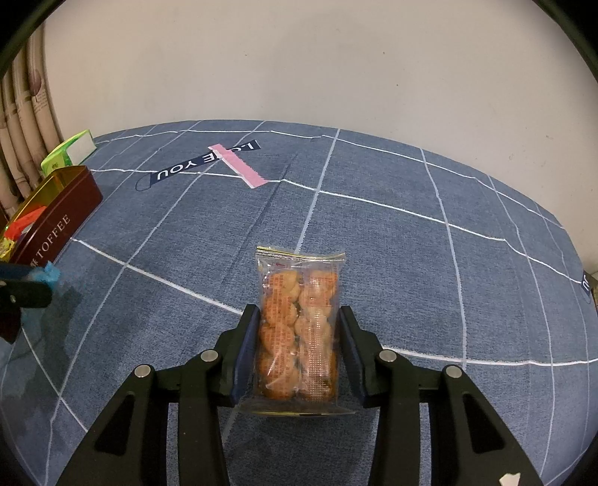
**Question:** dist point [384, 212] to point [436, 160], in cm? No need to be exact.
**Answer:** 17 centimetres

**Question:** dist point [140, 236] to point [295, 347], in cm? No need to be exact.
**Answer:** 16 centimetres

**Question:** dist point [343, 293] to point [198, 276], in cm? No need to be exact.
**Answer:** 9 centimetres

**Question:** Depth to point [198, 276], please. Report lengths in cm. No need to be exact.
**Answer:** 14 centimetres

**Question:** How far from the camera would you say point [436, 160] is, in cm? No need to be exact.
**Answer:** 26 centimetres

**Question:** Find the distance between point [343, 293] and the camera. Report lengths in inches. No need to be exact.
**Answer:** 5 inches

